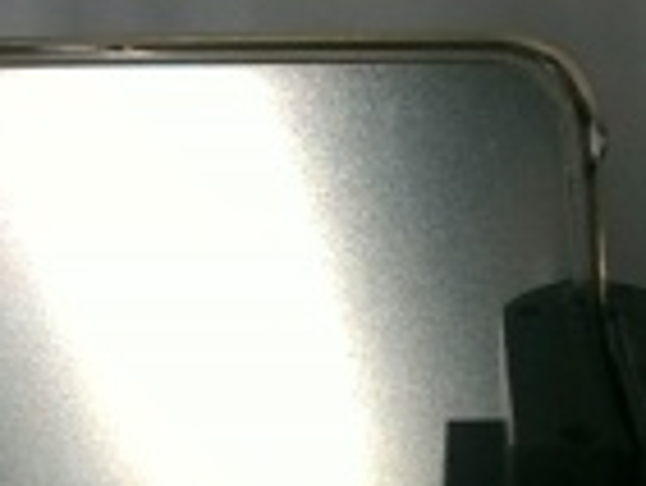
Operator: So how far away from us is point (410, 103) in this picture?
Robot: 9.7cm.
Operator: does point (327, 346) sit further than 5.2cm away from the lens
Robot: Yes.
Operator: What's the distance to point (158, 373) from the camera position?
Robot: 11.5cm.
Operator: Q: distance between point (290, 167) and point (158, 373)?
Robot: 2.9cm.
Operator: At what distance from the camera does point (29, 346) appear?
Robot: 12.2cm.
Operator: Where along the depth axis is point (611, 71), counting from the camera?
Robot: 15.6cm.
